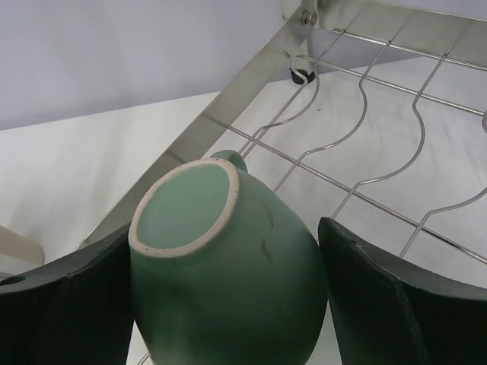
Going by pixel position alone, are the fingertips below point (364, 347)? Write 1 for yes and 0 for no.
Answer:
0.
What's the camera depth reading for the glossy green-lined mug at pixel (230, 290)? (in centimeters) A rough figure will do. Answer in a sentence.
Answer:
I'd say 9 centimeters.
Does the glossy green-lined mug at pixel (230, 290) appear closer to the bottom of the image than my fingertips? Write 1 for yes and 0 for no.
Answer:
1.
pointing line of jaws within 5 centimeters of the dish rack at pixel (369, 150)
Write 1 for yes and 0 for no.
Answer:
0
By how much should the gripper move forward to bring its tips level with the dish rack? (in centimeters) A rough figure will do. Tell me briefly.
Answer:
Roughly 9 centimeters.
